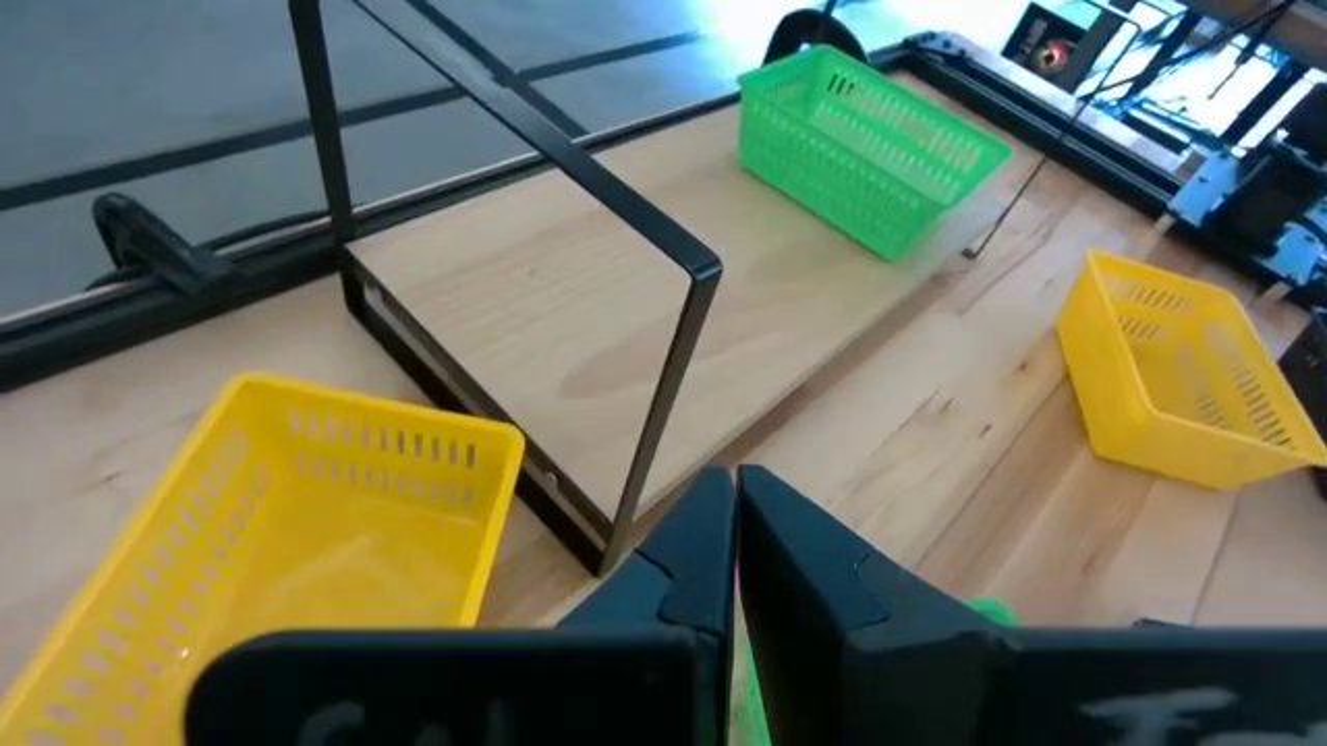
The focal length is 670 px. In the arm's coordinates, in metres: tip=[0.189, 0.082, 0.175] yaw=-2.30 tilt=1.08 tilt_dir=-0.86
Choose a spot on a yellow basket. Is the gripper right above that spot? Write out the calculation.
Yellow basket: pixel (312, 517)
Going straight down, the gripper lands: below the image
Error right in the image ≈ -0.120 m
Error up in the image ≈ 0.083 m
Image right, in the arm's axes = (cos(yaw), sin(yaw)) = (cos(-2.30), sin(-2.30)) = (-0.666, -0.746)
Image up, in the arm's axes = (-sin(yaw), cos(yaw)) = (0.746, -0.666)
Move = error right × image right + error up × image up = -0.120 × (-0.666, -0.746) + 0.083 × (0.746, -0.666) = (0.142, 0.034) m
Goal = tip + move = (0.189, 0.082) + (0.142, 0.034) = (0.331, 0.116) m
Length of the move = √(0.142² + 0.034²) = 0.146 m
Lined up (within 0.02 m)? 0.146 ≥ 0.02, so no
